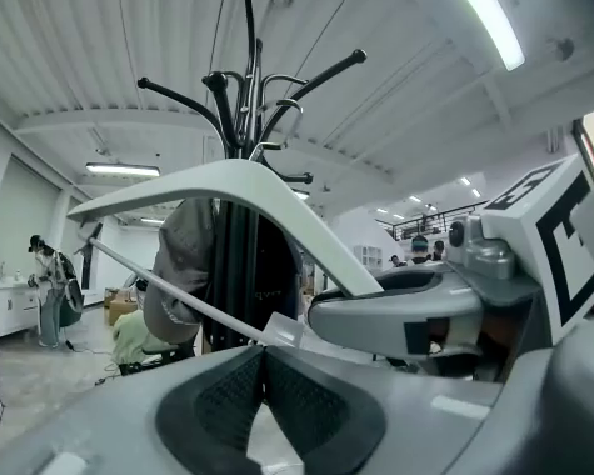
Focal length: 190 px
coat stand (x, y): 238,114
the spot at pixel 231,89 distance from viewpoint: 6 feet
